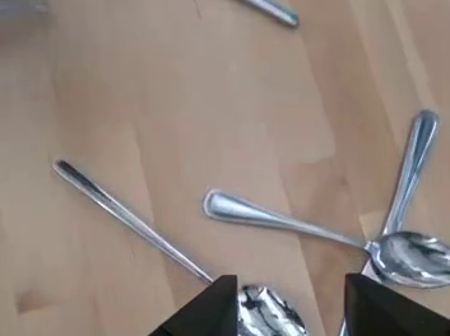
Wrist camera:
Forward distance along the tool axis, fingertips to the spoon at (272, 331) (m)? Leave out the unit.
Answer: 0.118
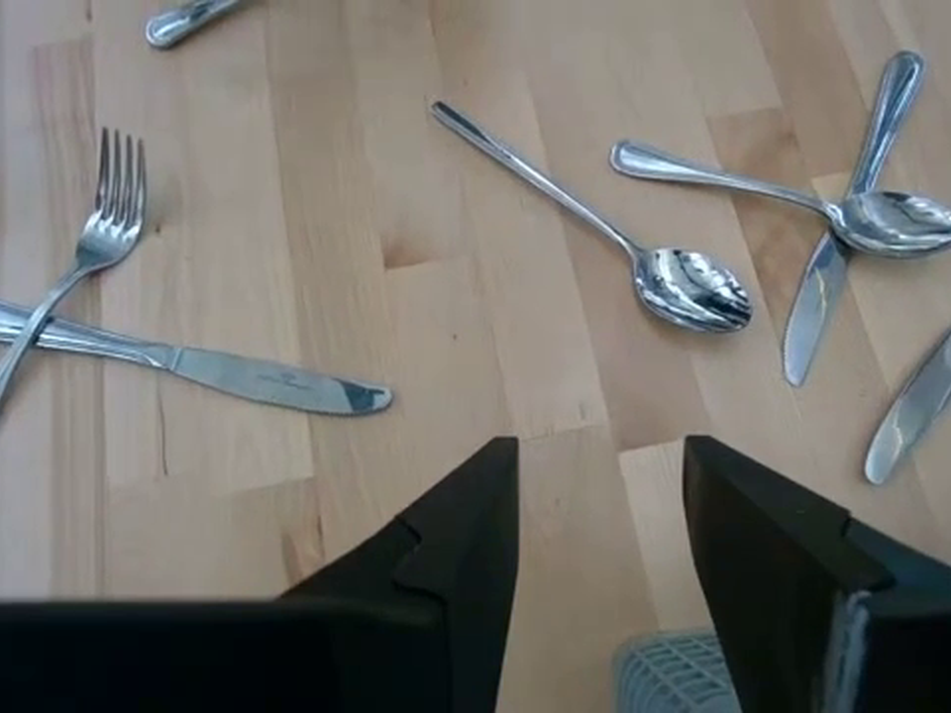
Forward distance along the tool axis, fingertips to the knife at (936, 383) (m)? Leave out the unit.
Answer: 0.197
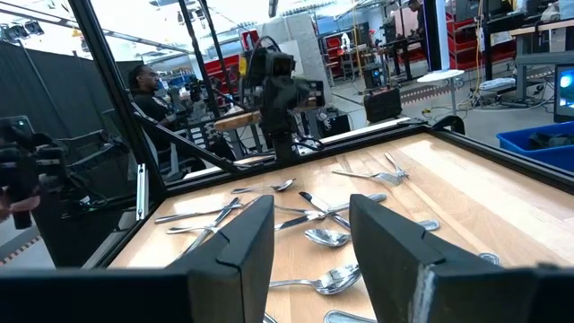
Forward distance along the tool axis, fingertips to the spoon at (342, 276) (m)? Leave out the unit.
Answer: 0.158
